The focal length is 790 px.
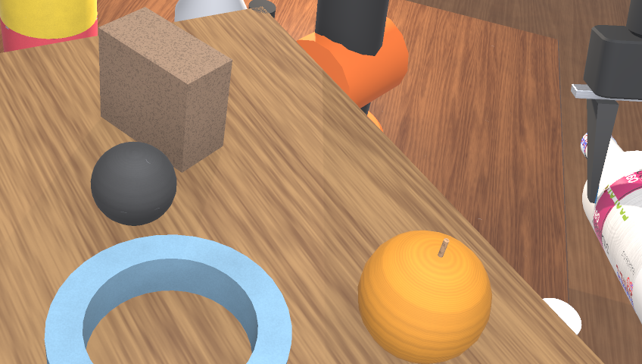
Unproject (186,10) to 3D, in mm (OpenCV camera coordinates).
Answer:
(-117, -150, 692)

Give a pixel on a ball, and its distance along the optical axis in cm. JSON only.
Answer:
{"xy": [133, 183], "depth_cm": 39.0}

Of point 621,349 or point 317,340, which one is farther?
point 621,349

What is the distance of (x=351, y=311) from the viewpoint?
0.402m

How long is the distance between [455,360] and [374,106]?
0.525m

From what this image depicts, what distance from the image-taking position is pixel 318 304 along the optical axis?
1.317ft

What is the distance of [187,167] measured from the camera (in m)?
0.456

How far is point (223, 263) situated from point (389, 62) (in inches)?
15.48

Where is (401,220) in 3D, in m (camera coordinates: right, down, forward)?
(0.047, 0.022, 0.457)

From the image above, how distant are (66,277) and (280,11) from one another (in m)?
0.670

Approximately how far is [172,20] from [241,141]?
508mm

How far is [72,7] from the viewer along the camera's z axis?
0.616 m

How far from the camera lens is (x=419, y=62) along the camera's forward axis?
0.968 m

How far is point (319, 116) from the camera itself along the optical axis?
51.5 centimetres

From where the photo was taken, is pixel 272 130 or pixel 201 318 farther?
pixel 272 130

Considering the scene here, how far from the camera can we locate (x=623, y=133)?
207.4cm

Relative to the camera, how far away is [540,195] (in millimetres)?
822

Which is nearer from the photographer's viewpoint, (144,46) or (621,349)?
(144,46)

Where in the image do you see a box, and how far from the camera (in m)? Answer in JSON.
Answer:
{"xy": [163, 86], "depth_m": 0.425}
